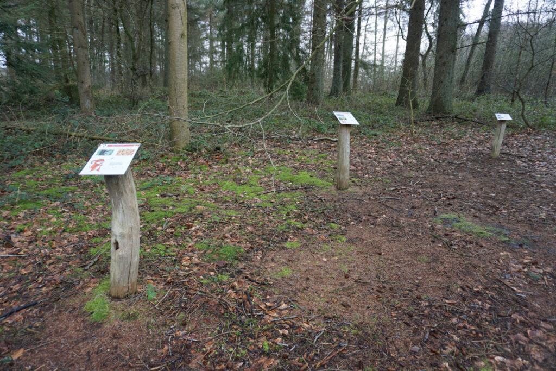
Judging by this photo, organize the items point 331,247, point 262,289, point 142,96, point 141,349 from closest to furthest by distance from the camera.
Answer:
1. point 141,349
2. point 262,289
3. point 331,247
4. point 142,96

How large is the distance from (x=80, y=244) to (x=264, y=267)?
2.41 metres

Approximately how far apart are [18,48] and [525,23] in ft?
64.5

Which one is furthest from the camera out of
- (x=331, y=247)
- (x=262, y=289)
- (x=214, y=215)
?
(x=214, y=215)

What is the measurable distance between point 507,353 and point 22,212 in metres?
6.18

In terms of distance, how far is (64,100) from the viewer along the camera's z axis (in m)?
11.5

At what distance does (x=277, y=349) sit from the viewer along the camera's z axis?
8.23 ft

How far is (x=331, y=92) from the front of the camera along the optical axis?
48.2 ft

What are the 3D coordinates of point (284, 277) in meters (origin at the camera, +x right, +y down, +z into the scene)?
(0.07, 1.05, 3.37)

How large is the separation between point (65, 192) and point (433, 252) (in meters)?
6.04

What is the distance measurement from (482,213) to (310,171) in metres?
3.37

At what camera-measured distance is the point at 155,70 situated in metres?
21.8

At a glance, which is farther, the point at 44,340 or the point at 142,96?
the point at 142,96

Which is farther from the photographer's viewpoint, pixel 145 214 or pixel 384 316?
pixel 145 214

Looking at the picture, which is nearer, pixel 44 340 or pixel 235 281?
pixel 44 340

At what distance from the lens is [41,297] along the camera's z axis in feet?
9.46

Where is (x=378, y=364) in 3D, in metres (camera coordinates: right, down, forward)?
(0.81, 1.44, 2.37)

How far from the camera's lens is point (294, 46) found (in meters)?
12.8

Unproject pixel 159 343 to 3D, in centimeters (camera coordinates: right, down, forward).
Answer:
(-100, 133, 249)

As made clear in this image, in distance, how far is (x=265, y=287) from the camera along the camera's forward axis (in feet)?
10.5

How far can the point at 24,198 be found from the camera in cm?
486

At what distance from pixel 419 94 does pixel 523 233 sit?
1314cm

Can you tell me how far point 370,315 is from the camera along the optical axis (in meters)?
2.84
